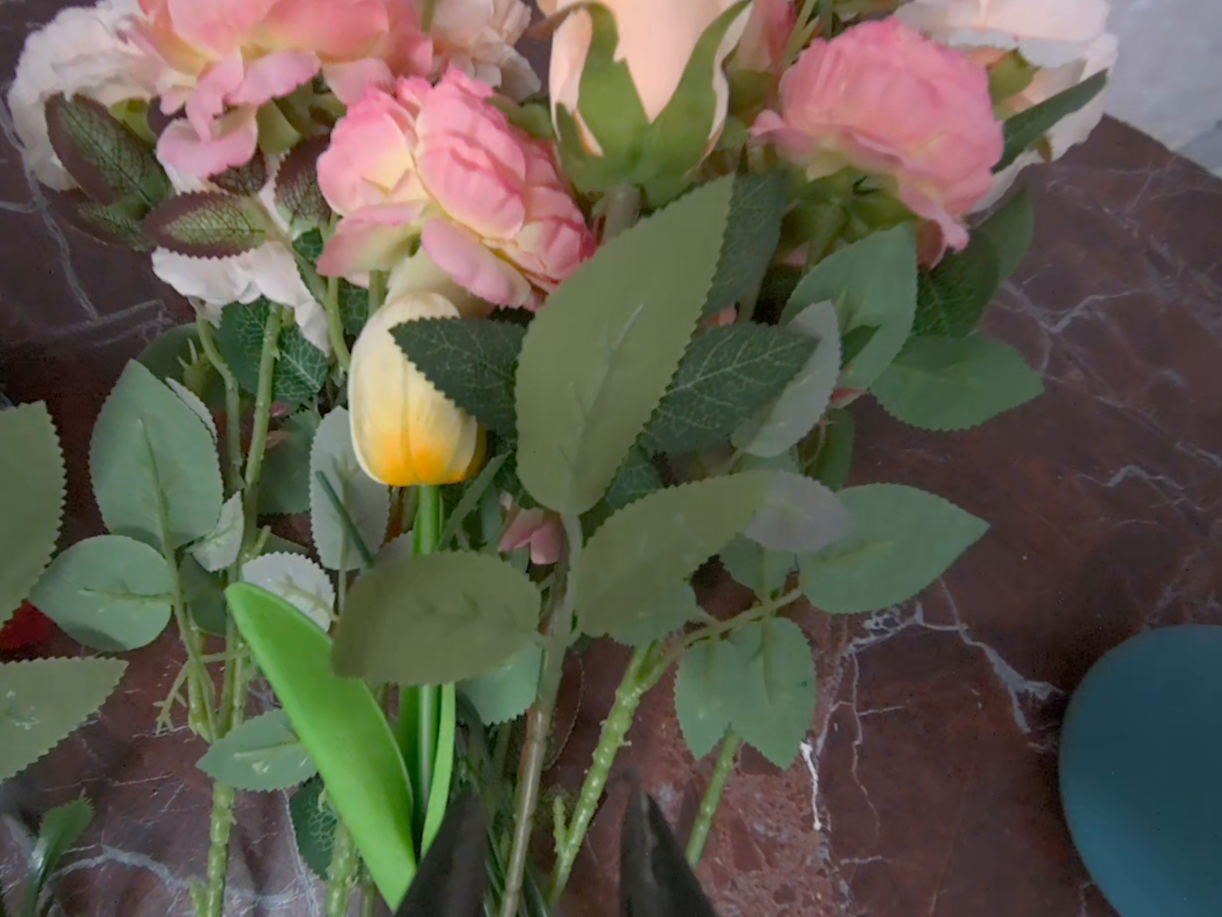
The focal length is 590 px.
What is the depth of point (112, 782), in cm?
19.6
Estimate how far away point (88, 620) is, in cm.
17.3
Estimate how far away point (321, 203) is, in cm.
16.8
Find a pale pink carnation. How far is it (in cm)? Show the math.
Location: (886, 106)
Opposite edges: (791, 68), (992, 168)
Apparent size = sqrt((992 - 791)**2 + (168 - 68)**2) = 225 px
Actual size ~ 5.9 cm
Depth = focal length * actual size / apparent size = 590 * 5.9 / 225 = 15.5 cm
